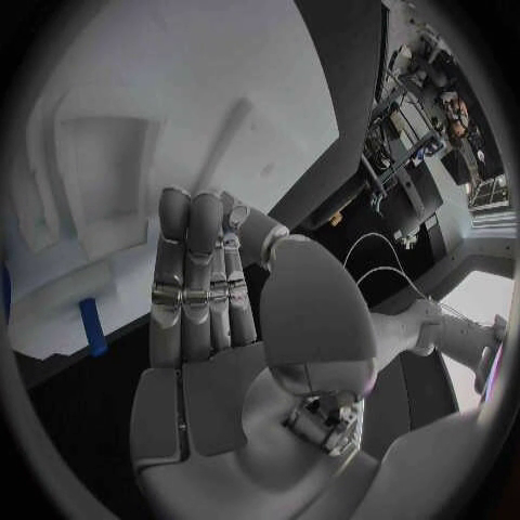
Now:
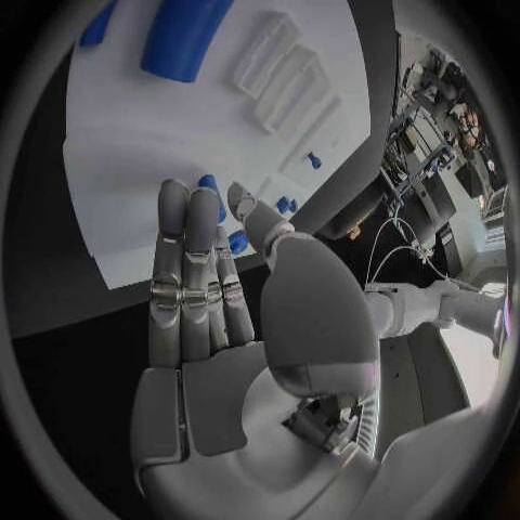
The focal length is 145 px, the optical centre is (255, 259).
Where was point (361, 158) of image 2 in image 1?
[330, 163]
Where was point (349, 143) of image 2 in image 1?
[302, 154]
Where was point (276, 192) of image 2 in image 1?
hidden
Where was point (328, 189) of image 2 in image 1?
[286, 204]
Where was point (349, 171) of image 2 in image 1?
[314, 180]
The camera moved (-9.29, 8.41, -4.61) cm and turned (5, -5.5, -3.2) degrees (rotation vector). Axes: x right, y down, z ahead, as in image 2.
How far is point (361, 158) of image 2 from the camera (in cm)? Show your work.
Match in image 1: (330, 163)
Lens distortion: too large to triangulate
Depth: about 27.1 cm
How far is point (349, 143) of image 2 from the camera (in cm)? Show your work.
Match in image 1: (302, 154)
Lens distortion: too large to triangulate
Depth: about 19.7 cm
